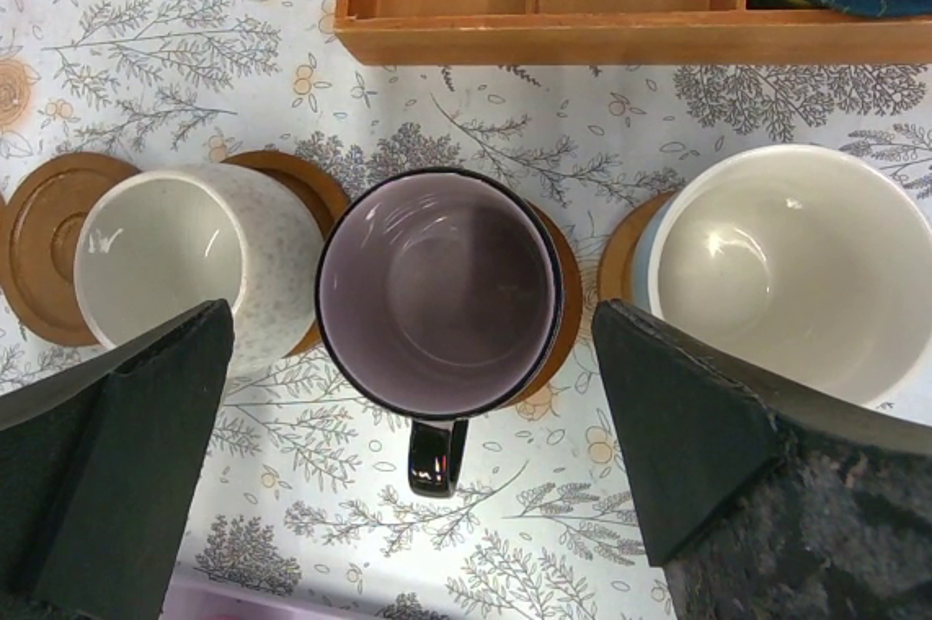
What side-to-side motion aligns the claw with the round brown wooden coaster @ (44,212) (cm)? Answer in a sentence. I need to move sideways to line up with the round brown wooden coaster @ (44,212), and the move is 21.2 cm left.
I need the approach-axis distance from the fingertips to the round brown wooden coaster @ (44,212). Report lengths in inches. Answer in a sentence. To be level with the round brown wooden coaster @ (44,212), the gripper must still advance 6.3 in.
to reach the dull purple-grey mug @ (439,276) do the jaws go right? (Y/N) Y
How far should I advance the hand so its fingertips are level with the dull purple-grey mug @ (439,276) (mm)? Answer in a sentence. The approach-axis offset between the TCP and the dull purple-grey mug @ (439,276) is 102 mm.
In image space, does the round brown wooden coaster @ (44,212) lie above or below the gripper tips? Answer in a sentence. In the picture, the round brown wooden coaster @ (44,212) is above the gripper tips.
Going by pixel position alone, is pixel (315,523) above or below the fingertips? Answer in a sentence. In the photo, pixel (315,523) is below the fingertips.
